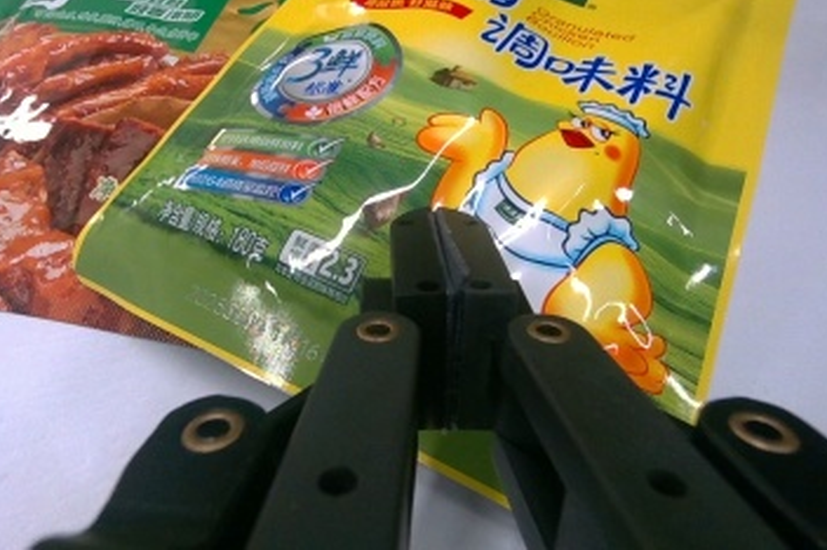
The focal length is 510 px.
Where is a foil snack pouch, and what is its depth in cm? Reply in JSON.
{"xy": [553, 109], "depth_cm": 13.2}
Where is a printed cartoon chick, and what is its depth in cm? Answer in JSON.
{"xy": [550, 193], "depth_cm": 11.8}
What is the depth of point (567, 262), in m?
0.11
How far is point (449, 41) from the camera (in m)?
0.14
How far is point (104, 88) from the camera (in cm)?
15.7
